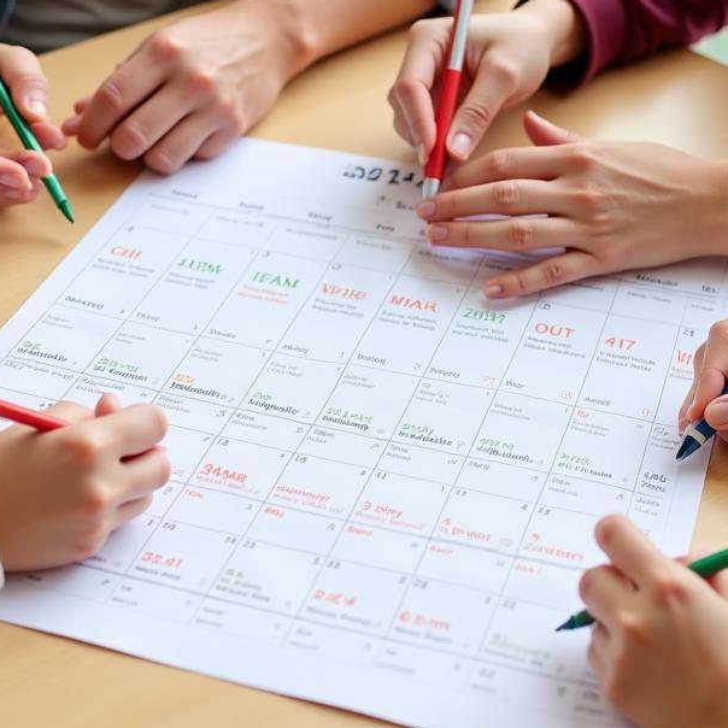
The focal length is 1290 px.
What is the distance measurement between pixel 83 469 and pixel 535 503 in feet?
0.75

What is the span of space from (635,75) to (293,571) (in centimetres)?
58

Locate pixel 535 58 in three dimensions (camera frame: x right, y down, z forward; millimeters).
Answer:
(127, -226, 956)

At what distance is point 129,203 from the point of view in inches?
35.4

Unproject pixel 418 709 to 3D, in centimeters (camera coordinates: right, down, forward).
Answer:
(2, 15, 57)

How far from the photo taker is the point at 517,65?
94cm

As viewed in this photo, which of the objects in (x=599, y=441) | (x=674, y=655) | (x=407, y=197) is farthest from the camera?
(x=407, y=197)

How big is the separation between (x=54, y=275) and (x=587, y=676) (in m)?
0.43

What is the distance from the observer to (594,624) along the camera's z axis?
0.60 metres

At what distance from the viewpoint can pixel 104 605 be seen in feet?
2.03

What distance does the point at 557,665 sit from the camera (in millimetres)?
591

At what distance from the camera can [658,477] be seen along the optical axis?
686 millimetres

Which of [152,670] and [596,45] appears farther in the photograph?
[596,45]

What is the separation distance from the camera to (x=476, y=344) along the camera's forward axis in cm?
77

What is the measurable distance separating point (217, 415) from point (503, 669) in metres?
0.22

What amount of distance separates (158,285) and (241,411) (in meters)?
0.14

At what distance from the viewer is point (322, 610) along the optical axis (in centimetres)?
61

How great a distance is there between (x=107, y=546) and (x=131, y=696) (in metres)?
0.09

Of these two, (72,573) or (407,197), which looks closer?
(72,573)

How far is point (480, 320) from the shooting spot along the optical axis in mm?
792

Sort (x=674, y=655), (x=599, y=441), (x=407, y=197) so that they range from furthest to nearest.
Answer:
(x=407, y=197) → (x=599, y=441) → (x=674, y=655)

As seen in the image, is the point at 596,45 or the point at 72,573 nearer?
the point at 72,573

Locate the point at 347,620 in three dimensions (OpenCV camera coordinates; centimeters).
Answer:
(-1, 12, 61)
